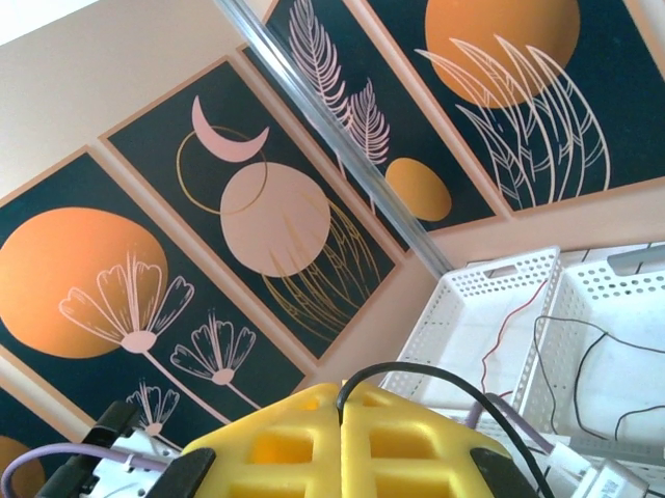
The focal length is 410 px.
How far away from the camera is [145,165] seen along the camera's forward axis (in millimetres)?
775

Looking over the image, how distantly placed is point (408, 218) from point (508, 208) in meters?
0.26

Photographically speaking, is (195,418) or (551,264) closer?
(551,264)

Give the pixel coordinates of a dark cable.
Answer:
(416, 369)

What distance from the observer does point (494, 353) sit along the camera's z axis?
0.71 meters

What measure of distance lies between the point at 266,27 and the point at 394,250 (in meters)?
0.59

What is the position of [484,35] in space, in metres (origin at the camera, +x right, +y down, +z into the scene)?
(0.229, -0.327, 0.611)

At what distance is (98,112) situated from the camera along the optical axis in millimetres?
745

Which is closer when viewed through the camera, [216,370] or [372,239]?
[216,370]

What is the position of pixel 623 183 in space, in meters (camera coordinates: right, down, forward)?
(0.454, -0.109, 0.632)

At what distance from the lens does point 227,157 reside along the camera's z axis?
0.85 meters

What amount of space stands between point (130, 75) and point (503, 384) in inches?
34.04

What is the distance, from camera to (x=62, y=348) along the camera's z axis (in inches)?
26.82

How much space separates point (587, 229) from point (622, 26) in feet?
1.14

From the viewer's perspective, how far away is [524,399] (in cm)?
49.2

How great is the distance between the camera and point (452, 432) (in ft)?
0.22

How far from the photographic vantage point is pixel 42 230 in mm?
684
